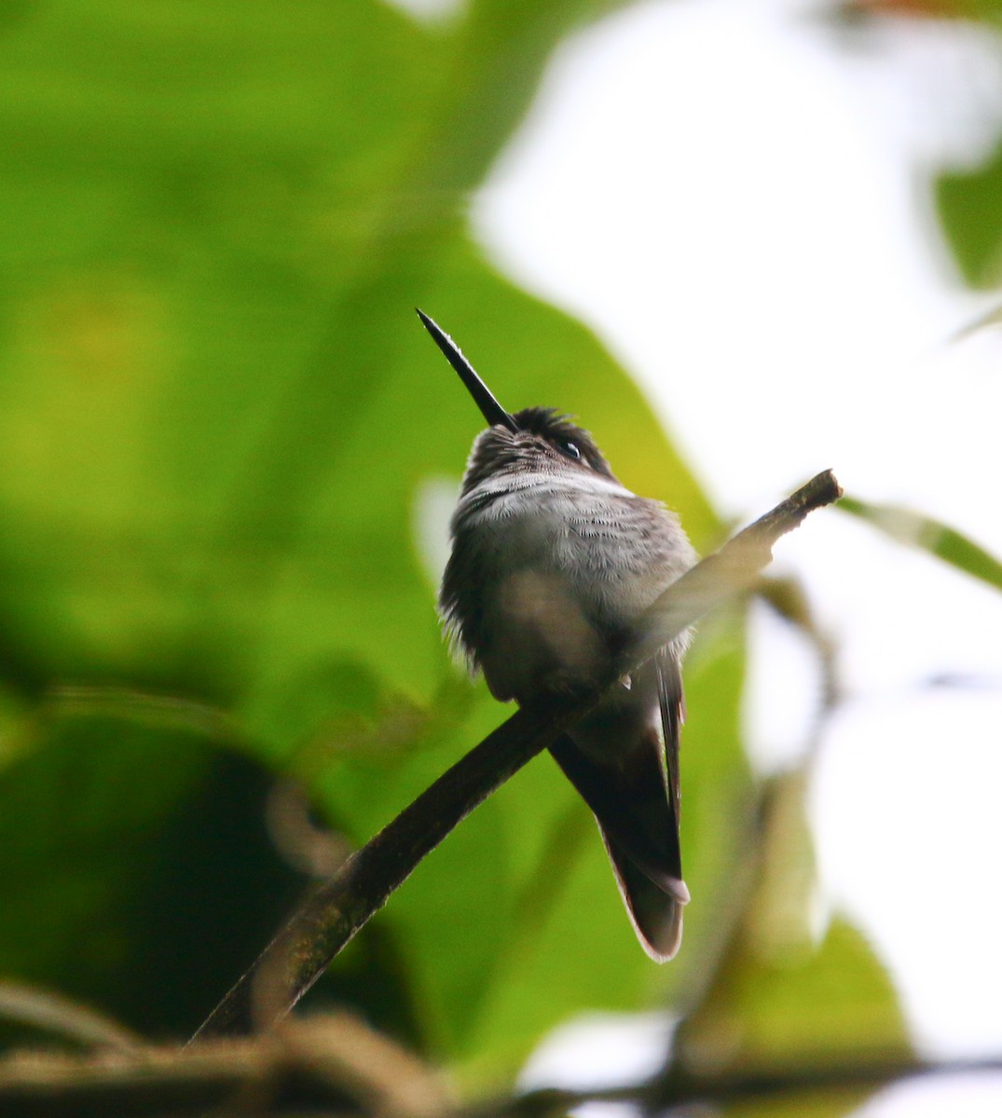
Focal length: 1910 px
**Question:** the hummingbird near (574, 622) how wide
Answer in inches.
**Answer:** Approximately 1.3in.

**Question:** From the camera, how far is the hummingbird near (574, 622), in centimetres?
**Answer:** Around 25.0cm.

